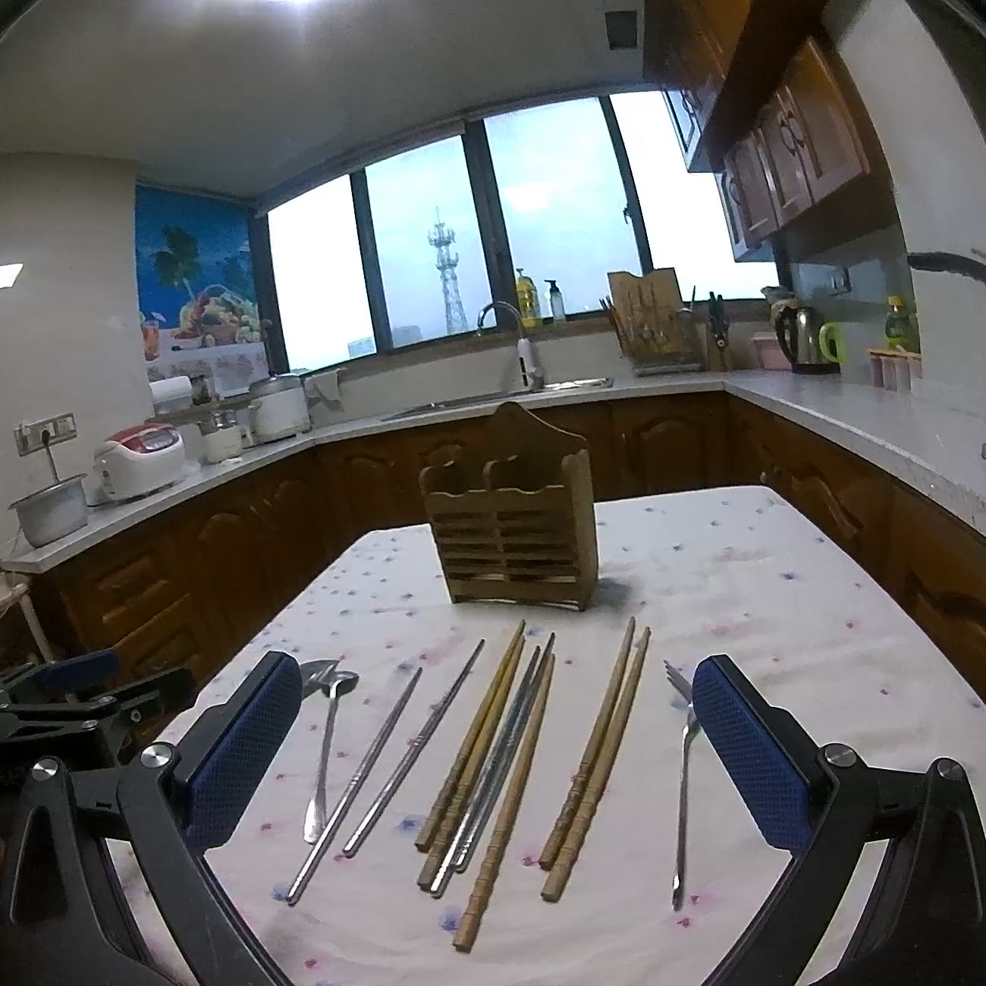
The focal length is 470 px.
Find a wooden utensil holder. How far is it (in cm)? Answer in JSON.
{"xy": [513, 508], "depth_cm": 40.7}
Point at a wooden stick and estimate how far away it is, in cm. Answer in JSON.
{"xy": [601, 771], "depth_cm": 23.6}
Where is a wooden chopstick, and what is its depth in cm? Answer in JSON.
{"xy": [428, 830], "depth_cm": 21.2}
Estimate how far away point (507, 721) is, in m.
0.29
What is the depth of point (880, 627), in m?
0.27
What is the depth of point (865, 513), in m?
0.46
